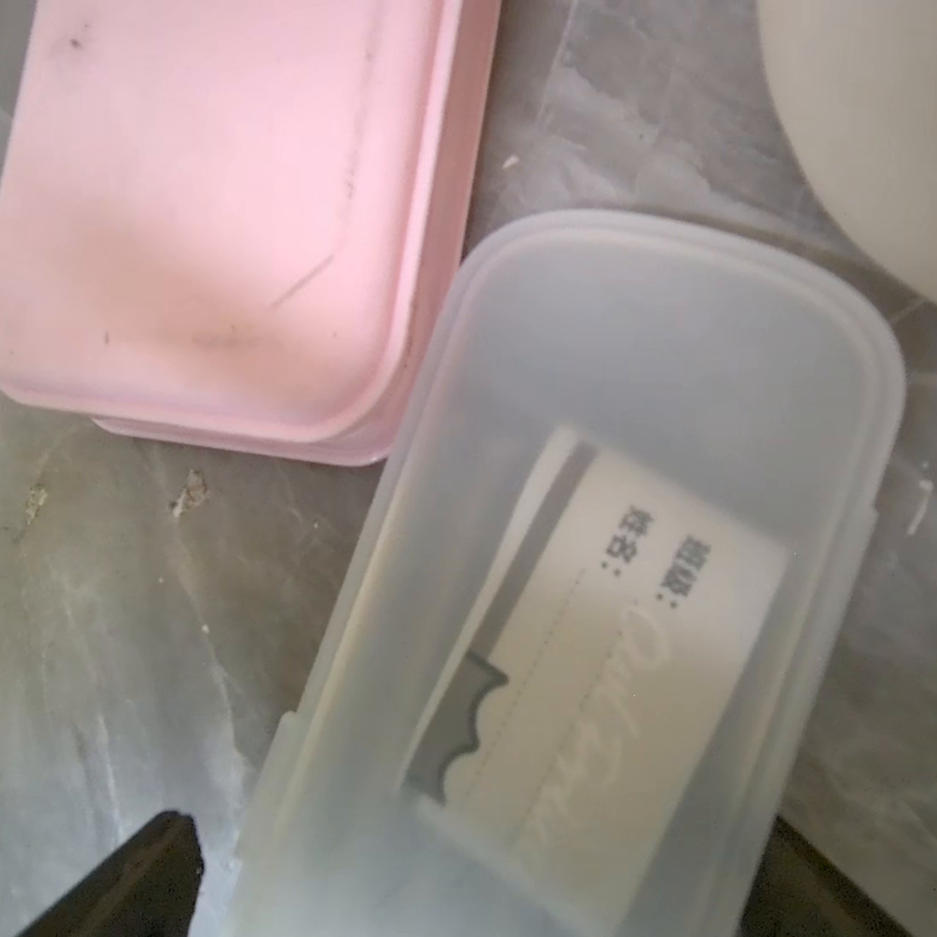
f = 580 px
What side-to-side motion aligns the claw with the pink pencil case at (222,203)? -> Left 4.2 cm.
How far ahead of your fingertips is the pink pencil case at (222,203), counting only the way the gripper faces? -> Approx. 5.3 cm.
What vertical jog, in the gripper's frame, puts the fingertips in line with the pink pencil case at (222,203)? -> Up 8.8 cm.
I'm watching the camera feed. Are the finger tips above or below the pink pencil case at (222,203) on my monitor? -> Below.
